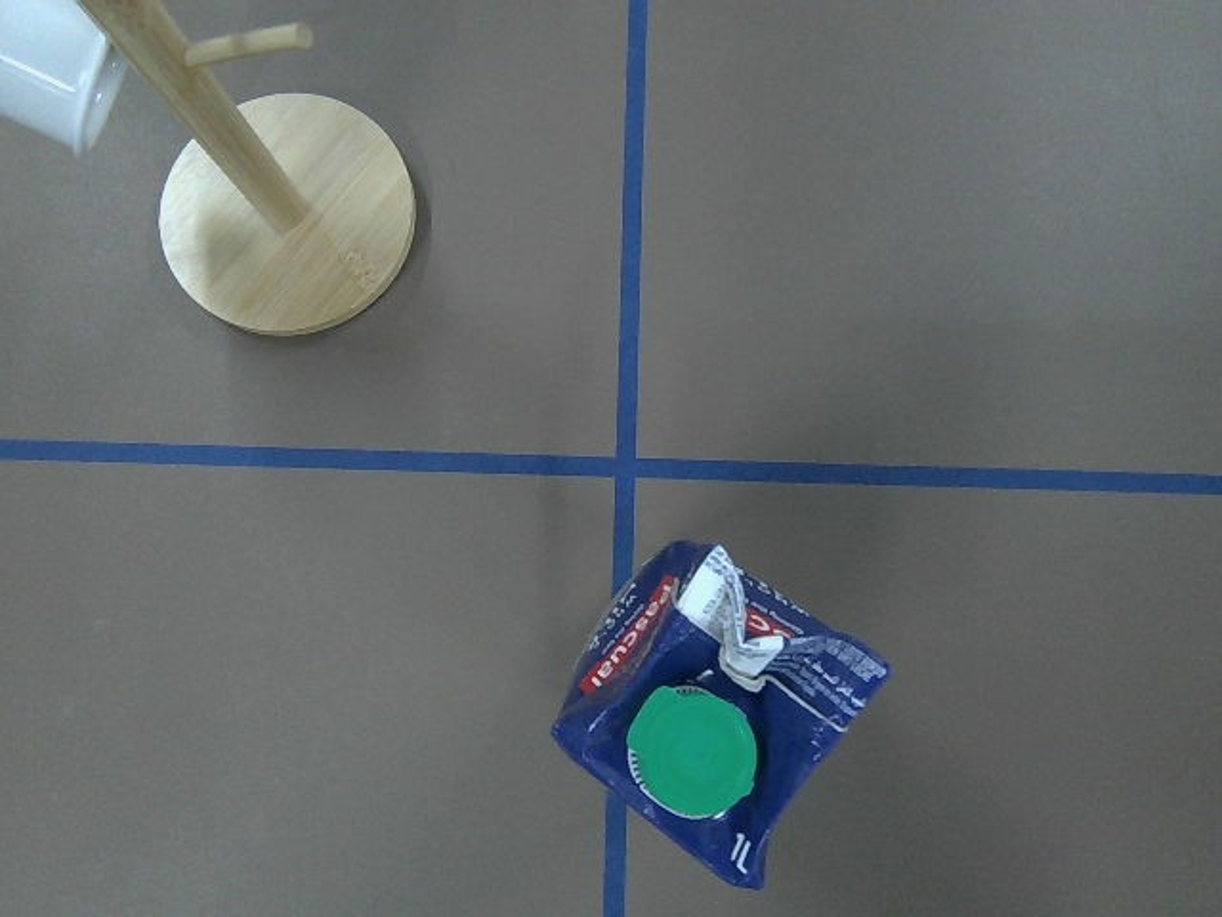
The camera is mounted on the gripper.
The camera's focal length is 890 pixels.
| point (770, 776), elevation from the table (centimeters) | 18.8 |
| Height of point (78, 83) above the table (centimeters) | 14.1 |
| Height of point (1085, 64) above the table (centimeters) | 0.0 |
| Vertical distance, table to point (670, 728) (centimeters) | 19.5 |
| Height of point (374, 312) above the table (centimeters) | 0.0 |
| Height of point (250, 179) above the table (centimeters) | 6.4 |
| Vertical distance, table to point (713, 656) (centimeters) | 18.7 |
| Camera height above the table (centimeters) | 42.9 |
